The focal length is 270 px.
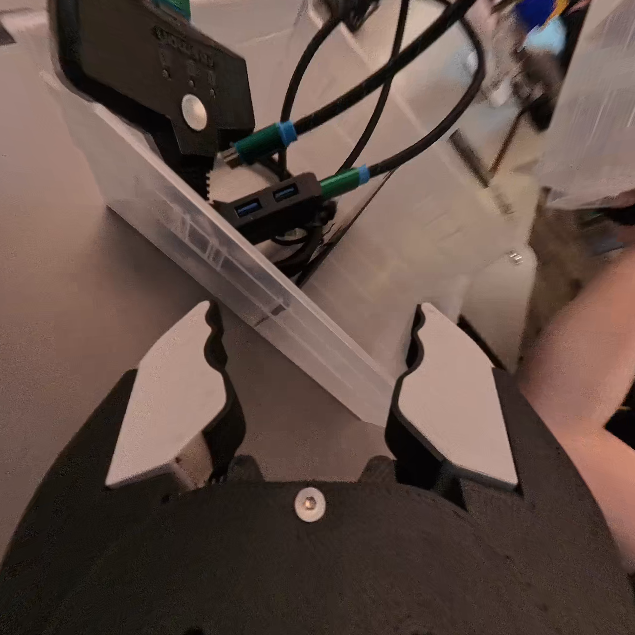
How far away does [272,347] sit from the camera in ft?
0.724

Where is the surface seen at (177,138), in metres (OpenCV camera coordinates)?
(-0.070, -0.089, 0.133)

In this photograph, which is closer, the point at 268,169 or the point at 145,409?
the point at 145,409

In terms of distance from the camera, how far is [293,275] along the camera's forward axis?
0.741ft

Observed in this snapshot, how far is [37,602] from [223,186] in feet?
0.840

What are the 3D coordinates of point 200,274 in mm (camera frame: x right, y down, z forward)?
(-82, -30, 189)

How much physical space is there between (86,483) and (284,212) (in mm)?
135

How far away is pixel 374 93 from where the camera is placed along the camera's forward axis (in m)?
0.231

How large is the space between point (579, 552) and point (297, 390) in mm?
186

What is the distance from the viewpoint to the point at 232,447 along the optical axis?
0.074m

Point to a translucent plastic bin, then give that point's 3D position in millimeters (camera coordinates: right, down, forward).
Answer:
[240,267], at (-41, -26, 142)

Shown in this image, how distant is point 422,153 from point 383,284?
131 mm

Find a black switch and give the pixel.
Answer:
[275, 209]

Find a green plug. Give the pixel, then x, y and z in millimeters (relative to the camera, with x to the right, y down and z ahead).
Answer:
(344, 181), at (16, -79, 155)

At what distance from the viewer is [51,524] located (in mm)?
50

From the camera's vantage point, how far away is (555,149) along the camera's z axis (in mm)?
257

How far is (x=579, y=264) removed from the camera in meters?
2.947

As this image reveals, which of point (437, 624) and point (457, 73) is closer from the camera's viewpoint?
point (437, 624)

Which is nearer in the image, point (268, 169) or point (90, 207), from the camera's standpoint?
point (90, 207)

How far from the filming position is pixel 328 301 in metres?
0.262
